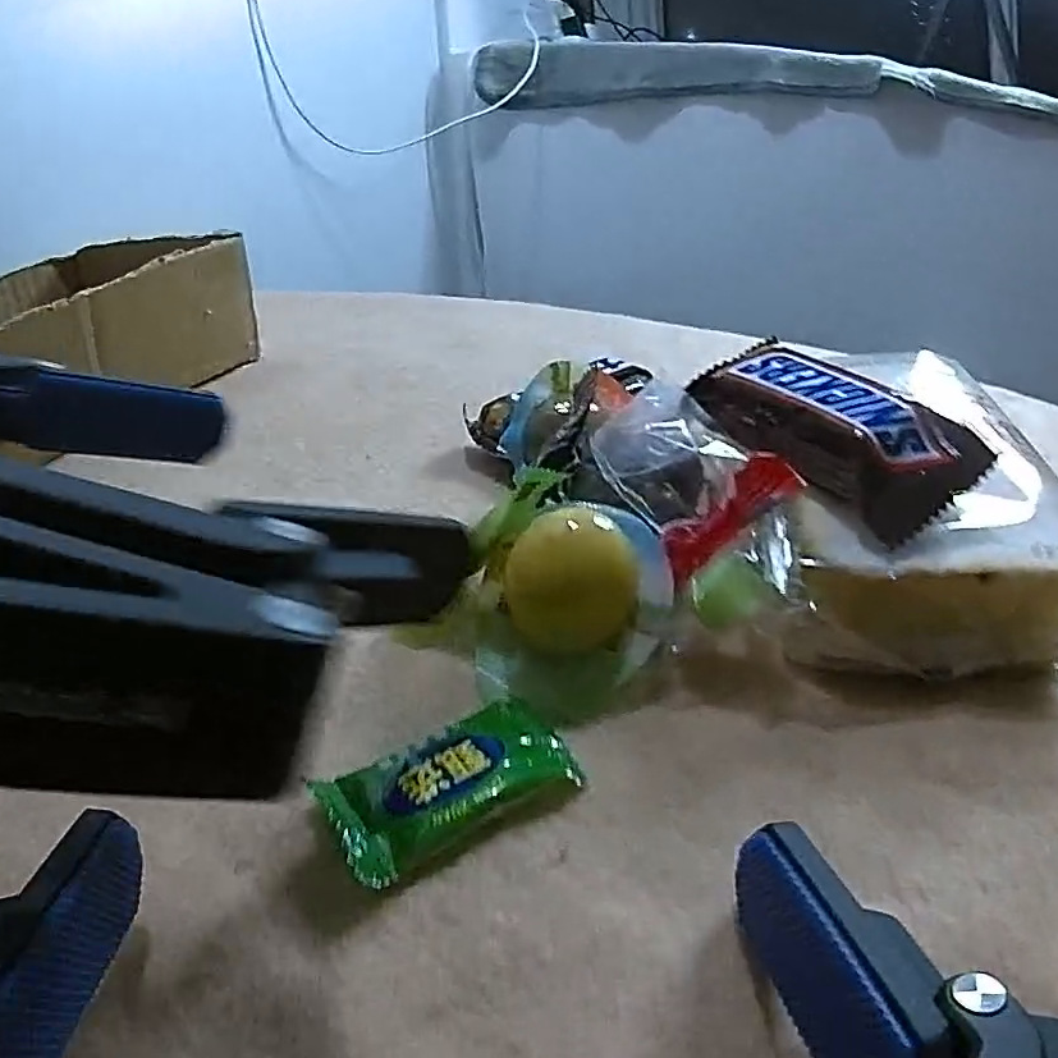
Please report the distance between the lens and the box located at (140, 310). (in centimeters) -> roughly 30.1 cm
Estimate the yellow candy's real width, not how big it looks in the image. (in centimeters) -> roughly 2.7 cm
Determine the distance from the box located at (140, 310) to the green wrapper located at (424, 801). (in centimeters) -> roughly 26.2 cm
